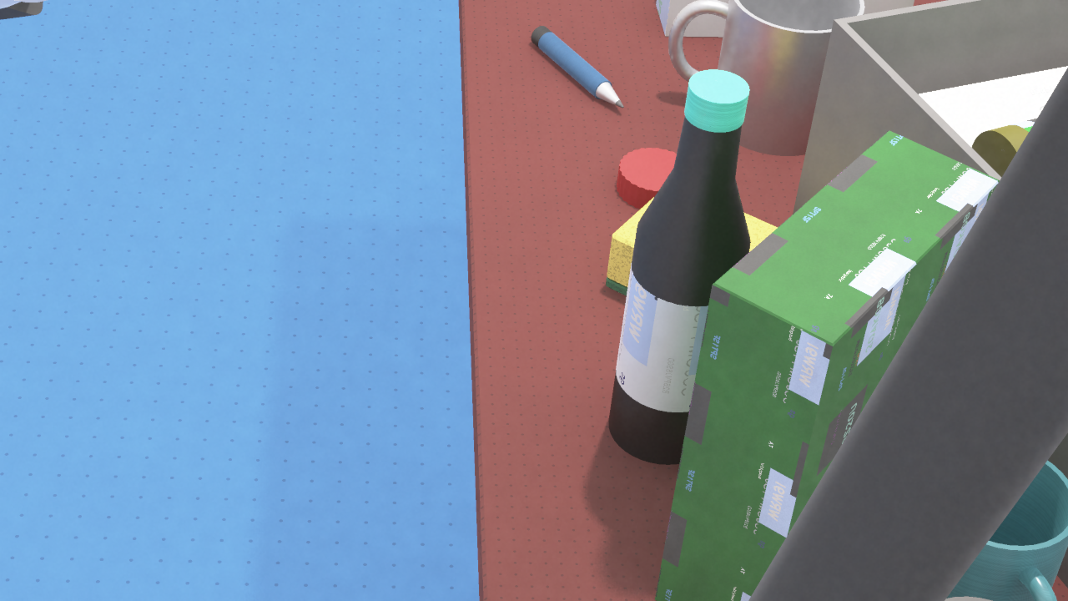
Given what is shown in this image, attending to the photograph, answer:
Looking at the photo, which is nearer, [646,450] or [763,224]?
[646,450]

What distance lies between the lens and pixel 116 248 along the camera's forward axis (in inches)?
101.15

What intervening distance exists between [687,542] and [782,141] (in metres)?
0.428

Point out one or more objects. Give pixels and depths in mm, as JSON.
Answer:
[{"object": "marker", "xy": [575, 65], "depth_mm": 1340}, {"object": "mug", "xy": [770, 62], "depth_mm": 1254}]

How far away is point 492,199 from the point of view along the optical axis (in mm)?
1232

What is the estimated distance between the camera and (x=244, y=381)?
7.833ft

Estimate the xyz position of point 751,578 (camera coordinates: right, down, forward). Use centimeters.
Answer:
(10.6, 13.5, 92.4)

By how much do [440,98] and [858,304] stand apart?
211.5cm

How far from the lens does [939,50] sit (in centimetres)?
115.4

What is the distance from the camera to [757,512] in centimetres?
89.8

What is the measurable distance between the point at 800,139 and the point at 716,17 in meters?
0.153

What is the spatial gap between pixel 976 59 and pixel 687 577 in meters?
0.412

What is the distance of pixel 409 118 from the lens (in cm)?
286.4

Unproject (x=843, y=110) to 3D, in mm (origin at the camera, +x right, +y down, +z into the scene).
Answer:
(183, -112, 1120)

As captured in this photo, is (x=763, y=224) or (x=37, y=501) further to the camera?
(x=37, y=501)

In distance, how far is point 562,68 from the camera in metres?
1.352

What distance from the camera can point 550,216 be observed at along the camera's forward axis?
1.223m

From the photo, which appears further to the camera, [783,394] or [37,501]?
[37,501]
